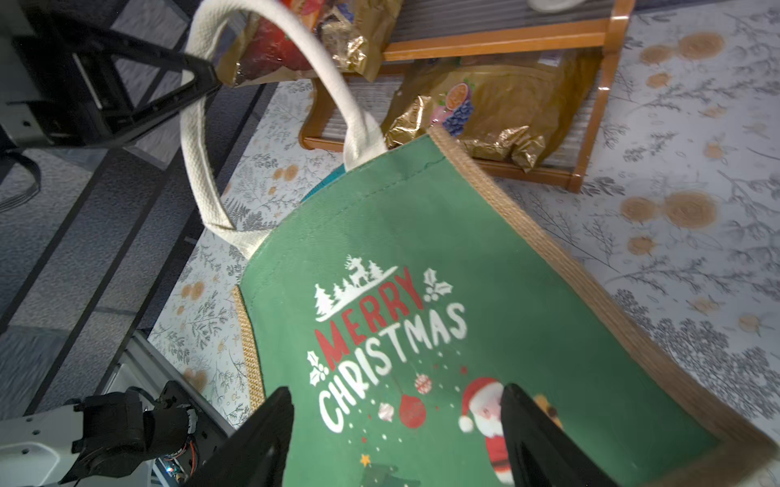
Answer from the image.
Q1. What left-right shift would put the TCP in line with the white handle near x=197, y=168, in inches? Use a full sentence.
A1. The lateral offset of the white handle near x=197, y=168 from the gripper fingertips is 5.9 in left.

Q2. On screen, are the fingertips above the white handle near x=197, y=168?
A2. No.

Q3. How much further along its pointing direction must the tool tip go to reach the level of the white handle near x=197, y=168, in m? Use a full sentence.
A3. The forward distance from the fingertips along the gripper's pointing direction to the white handle near x=197, y=168 is 0.144 m.

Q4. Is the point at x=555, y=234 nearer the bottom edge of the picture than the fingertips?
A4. No.

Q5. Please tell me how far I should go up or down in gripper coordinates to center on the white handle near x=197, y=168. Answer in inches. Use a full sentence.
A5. For the arm to point straight at the white handle near x=197, y=168, its up/down shift in the gripper frame is 1.8 in up.

